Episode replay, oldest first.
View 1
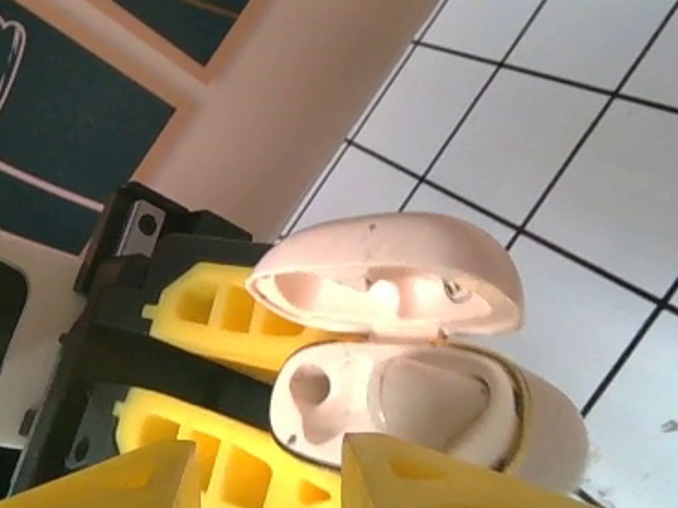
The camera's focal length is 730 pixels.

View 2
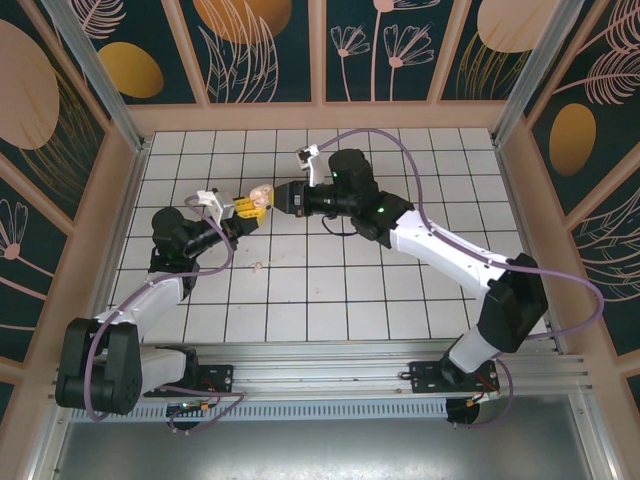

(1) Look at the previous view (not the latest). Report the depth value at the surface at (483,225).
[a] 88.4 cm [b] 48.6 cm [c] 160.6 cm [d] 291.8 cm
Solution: b
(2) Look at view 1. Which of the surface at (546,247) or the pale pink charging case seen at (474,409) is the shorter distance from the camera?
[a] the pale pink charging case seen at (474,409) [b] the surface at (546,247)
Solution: a
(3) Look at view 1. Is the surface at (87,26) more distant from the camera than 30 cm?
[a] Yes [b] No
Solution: a
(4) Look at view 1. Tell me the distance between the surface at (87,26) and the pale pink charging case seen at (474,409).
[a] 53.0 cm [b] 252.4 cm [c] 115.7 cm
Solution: a
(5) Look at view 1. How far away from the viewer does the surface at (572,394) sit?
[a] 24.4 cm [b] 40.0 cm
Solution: b
